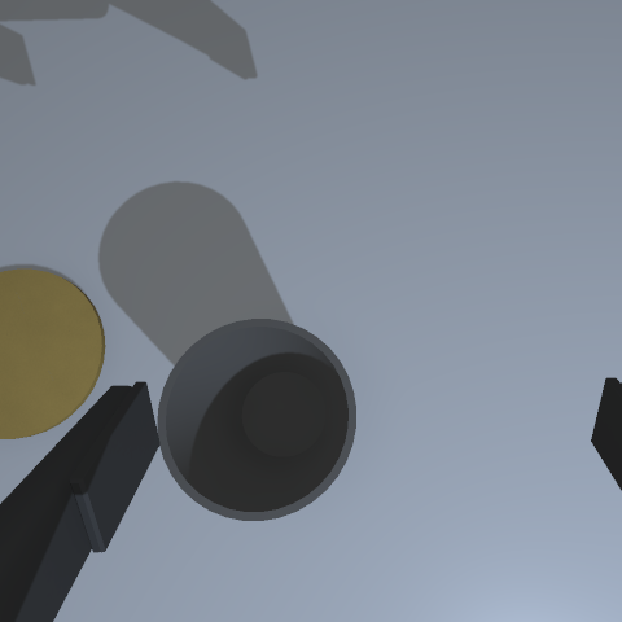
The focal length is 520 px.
Could you work out how far sideways the hand must move to line up with the cup at (257,420)?
Options: right: 56 millimetres | left: 56 millimetres
Answer:
left: 56 millimetres
Could you work out how far sideways the hand must move to line up with the coaster at (18,354)?
Options: right: 184 millimetres | left: 184 millimetres
Answer:
left: 184 millimetres
In the hand cam, gripper up or down to aim squarely at the cup at (257,420)?
Options: up | down
Answer:
down
Tell me the along-axis distance from the gripper's tips to the cup at (257,420).
Options: 79 millimetres | 135 millimetres
Answer:
135 millimetres
From the tips of the fingers, how far forward along the approach axis is the coaster at (18,354)?
Options: 153 millimetres | 437 millimetres | 258 millimetres | 90 millimetres
Answer:
153 millimetres
